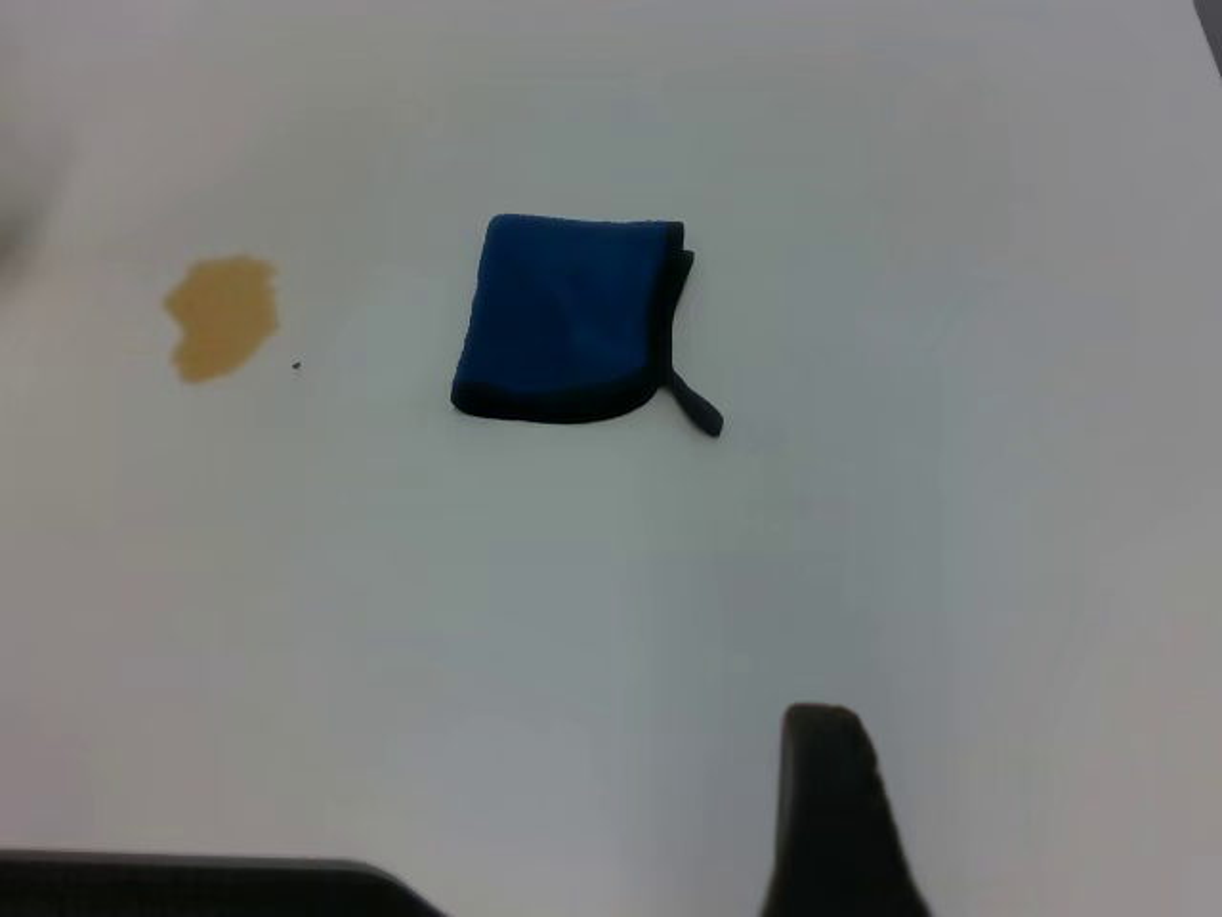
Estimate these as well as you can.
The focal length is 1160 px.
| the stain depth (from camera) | 0.608 metres. |
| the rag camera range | 0.579 metres. |
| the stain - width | 0.051 metres. |
